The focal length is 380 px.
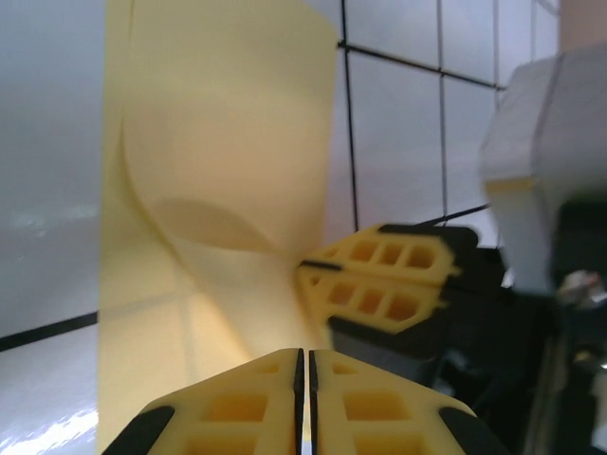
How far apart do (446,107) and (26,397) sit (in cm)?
27.1

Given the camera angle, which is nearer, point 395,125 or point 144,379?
point 144,379

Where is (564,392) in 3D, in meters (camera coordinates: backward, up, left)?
(-0.100, -0.044, -0.071)

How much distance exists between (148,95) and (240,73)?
3.9 centimetres

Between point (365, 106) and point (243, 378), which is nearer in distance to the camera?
point (243, 378)

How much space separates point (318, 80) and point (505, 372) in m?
0.139

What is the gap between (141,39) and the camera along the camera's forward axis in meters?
0.119

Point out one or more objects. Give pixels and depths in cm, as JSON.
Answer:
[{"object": "sheet", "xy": [223, 180], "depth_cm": 14.2}]

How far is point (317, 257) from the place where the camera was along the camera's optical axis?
0.521ft

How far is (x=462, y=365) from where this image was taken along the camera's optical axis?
0.103 metres

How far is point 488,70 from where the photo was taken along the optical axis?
307 millimetres

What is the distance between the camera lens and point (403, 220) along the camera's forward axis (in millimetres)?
229

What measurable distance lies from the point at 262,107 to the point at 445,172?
6.33 inches

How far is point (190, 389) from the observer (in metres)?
0.071

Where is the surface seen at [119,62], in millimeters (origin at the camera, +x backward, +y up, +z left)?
(-115, 52, 56)

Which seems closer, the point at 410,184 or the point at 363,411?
the point at 363,411

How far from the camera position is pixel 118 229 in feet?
0.384

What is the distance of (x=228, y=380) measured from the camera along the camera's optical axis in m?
0.074
